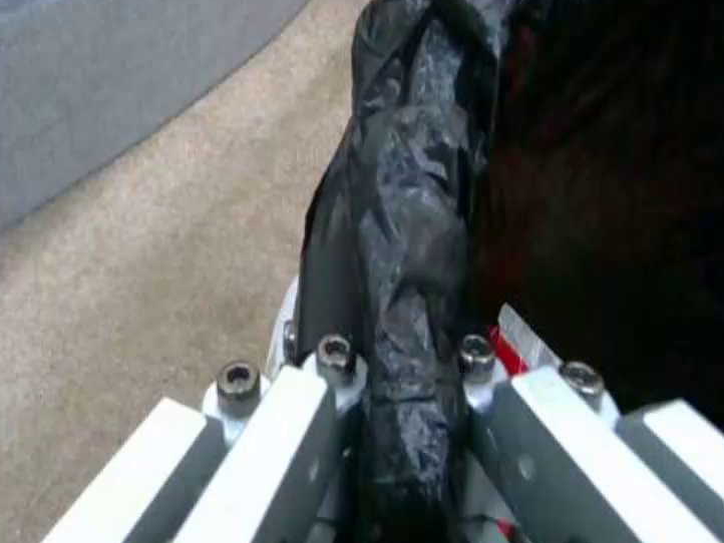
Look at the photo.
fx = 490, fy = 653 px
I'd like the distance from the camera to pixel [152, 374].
Roughly 448 millimeters.
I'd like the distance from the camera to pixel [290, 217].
Roughly 561 millimeters.
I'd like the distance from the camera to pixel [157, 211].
Roughly 522 millimeters.
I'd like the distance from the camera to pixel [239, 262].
Roughly 519 millimeters.
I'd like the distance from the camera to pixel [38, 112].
Roughly 426 millimeters.
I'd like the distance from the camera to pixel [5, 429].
Roughly 398 millimeters.
